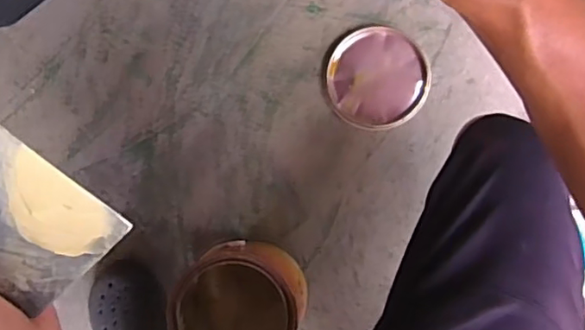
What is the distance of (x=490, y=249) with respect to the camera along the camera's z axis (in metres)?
0.555

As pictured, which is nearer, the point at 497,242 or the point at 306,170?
the point at 497,242

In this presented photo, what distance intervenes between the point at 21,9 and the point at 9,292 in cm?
24.7

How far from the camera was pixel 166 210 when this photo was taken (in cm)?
86.0

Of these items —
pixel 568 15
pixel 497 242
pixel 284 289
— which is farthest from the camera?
pixel 284 289

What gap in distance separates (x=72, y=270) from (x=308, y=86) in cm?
54.3

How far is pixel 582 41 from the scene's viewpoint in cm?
28.7

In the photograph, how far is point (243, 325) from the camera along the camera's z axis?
79.0 centimetres

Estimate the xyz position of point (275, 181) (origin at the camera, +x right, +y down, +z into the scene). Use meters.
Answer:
(-0.025, 0.025, 0.849)

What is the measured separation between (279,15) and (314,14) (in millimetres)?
53

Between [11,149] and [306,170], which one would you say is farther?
[306,170]

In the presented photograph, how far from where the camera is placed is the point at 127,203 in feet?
2.846

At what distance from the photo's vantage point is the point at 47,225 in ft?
1.128

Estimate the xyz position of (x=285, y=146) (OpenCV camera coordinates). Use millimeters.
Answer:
(-11, -27, 848)

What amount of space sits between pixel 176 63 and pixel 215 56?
0.196 ft

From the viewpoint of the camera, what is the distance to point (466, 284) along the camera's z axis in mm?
552

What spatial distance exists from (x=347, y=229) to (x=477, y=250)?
0.960 ft

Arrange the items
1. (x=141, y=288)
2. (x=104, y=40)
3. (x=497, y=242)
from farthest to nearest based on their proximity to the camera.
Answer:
1. (x=104, y=40)
2. (x=141, y=288)
3. (x=497, y=242)

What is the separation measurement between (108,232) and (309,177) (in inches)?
19.91

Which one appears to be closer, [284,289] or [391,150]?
[284,289]

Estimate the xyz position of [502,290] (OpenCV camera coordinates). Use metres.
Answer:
(0.199, 0.119, 0.544)

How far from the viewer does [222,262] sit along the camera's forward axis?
2.295ft

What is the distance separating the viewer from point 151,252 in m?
0.865
